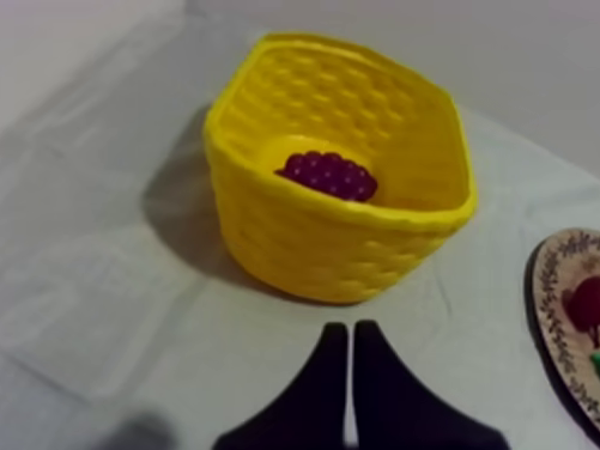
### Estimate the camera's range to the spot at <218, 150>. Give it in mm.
273 millimetres.

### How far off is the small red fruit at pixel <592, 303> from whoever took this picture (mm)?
371 millimetres.

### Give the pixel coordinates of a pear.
Pear not found.

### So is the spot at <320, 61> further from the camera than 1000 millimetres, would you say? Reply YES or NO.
NO.

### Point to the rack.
No rack in view.

